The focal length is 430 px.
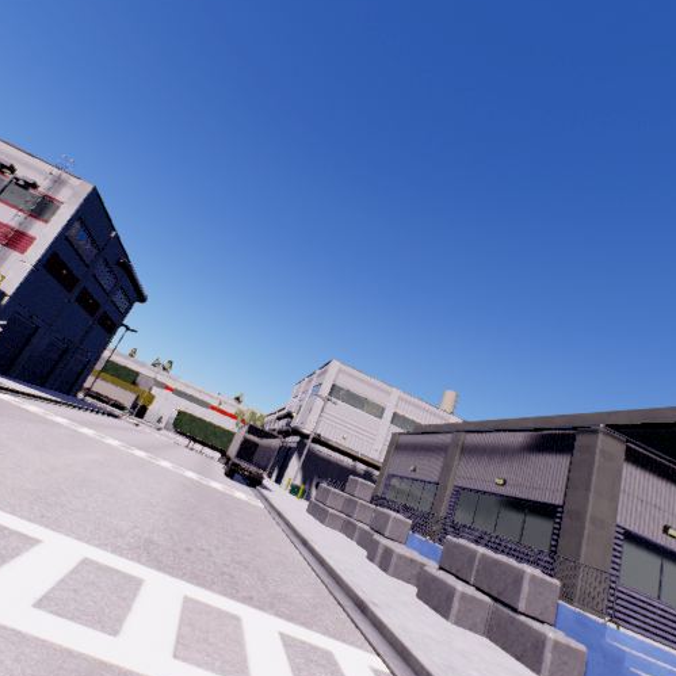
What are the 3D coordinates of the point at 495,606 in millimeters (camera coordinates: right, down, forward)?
(3878, 6575, 11298)

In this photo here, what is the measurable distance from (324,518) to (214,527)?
514 inches

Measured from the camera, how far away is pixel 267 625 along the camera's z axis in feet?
21.0

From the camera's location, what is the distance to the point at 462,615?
1115 centimetres

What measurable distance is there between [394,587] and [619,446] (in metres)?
8.02

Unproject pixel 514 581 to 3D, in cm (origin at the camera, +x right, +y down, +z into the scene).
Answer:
(426, 586, 1103)

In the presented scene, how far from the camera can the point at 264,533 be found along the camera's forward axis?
14.4m

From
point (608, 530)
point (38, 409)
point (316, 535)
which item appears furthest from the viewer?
point (38, 409)

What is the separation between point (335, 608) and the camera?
350 inches

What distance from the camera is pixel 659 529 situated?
13.7 metres

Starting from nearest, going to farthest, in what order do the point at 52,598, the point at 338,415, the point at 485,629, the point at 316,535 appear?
the point at 52,598 < the point at 485,629 < the point at 316,535 < the point at 338,415

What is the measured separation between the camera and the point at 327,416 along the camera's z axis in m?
49.7

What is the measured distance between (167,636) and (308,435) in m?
43.0

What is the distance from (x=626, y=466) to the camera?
1387 centimetres

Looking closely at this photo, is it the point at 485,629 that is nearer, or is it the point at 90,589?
the point at 90,589

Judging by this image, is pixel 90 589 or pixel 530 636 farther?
pixel 530 636

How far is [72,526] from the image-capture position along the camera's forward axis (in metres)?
6.92

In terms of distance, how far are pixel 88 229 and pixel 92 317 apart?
12.9 metres

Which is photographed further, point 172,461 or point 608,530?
point 172,461

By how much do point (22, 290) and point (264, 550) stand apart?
28706 millimetres

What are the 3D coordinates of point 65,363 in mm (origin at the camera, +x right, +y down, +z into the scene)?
(-27237, 2452, 43456)

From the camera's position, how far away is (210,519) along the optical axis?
1262 cm

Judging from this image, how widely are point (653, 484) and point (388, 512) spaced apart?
9.72m
